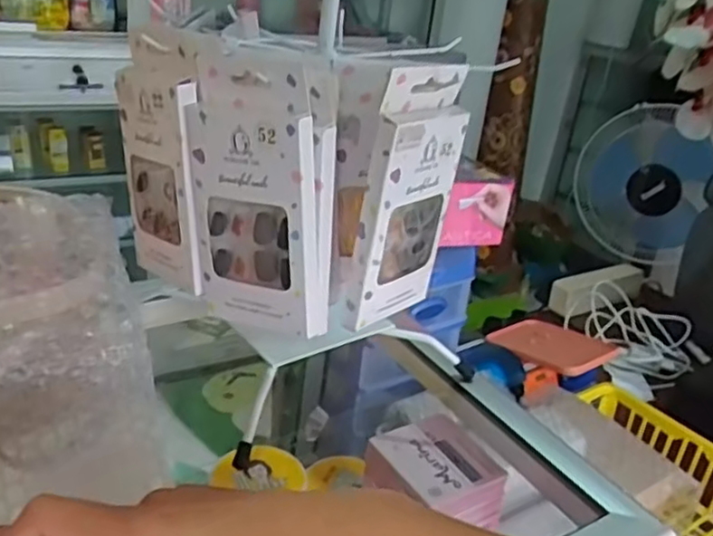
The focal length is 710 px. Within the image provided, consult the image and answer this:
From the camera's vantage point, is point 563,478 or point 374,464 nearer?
point 563,478

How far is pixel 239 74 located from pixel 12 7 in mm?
1581

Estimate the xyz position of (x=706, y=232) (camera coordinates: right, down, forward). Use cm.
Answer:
(55.7, -5.7, 112.8)

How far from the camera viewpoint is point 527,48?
8.051 ft

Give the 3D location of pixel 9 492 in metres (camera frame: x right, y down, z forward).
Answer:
(-0.257, 0.166, 0.525)

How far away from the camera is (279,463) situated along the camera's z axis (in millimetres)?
617

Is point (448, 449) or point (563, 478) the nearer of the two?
point (563, 478)

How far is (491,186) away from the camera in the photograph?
0.685 metres

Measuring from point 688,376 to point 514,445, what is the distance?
62.6 cm

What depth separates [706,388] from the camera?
0.969 metres

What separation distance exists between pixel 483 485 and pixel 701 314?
716 mm

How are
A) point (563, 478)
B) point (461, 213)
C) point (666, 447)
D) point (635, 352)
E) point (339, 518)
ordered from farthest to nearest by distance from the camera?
point (635, 352) → point (666, 447) → point (461, 213) → point (563, 478) → point (339, 518)

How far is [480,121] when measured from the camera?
2.544 metres

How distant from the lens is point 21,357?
0.363m

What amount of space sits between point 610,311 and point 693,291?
0.159 meters

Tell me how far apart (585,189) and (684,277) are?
75.8cm

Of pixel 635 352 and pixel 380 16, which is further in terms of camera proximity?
pixel 380 16

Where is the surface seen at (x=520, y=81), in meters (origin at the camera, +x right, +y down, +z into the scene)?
(0.579, -0.656, 2.499)

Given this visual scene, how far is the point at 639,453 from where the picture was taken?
703mm

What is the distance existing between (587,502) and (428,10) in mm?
2039

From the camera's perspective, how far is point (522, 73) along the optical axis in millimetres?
2478

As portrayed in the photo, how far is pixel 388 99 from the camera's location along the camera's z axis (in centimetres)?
34.7

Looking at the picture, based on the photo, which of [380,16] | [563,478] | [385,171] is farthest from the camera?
[380,16]
